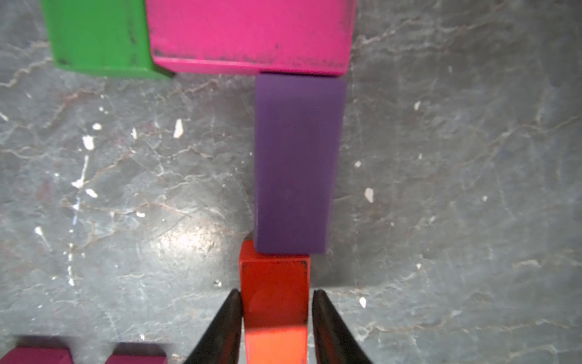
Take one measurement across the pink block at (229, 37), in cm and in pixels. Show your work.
Real size ≈ 5.9 cm
Edge pixels: (149, 37), (351, 37)
Size in the image = 351 - 149 = 202 px
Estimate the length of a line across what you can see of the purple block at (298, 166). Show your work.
Real size ≈ 6.0 cm
Edge pixels: (297, 254), (301, 76)
Size in the image = √((301 - 297)² + (254 - 76)²) = 178 px
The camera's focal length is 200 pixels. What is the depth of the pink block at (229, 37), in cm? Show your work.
Depth = focal length · real size / size in the image = 200 · 5.9 / 202 = 5.8 cm
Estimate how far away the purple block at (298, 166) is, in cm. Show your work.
Depth = focal length · real size / size in the image = 200 · 6.0 / 178 = 6.7 cm
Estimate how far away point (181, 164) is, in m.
0.09
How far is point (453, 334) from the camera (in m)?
0.12
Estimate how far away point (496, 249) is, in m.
0.10
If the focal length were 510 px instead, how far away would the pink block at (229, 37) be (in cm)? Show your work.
Depth = focal length · real size / size in the image = 510 · 5.9 / 202 = 14.9 cm
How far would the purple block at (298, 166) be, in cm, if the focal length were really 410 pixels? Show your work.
Depth = focal length · real size / size in the image = 410 · 6.0 / 178 = 13.8 cm
